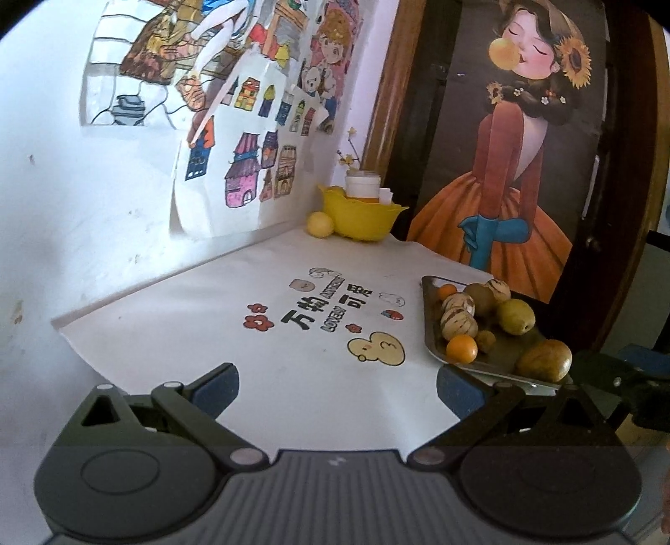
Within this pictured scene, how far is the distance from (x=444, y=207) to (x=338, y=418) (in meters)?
0.920

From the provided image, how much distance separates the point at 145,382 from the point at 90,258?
13.7cm

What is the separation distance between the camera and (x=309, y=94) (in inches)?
20.24

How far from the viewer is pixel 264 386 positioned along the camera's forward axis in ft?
0.748

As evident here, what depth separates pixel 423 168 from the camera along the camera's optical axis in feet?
3.124

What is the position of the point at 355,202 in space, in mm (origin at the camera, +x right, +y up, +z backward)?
(39, 187, -643)

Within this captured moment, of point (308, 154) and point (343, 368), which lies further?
point (308, 154)

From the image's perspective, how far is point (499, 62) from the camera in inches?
29.10

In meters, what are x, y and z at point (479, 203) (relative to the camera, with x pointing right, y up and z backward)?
(0.474, 0.293, -0.934)

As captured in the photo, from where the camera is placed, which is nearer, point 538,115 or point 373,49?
point 373,49

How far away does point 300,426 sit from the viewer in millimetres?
201

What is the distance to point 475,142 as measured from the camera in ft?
2.854

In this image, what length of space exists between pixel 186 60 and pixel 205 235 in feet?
0.700

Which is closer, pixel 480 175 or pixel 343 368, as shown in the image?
pixel 343 368

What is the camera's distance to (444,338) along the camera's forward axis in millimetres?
362

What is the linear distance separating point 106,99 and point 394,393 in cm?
36.0

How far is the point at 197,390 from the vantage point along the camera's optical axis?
0.324ft
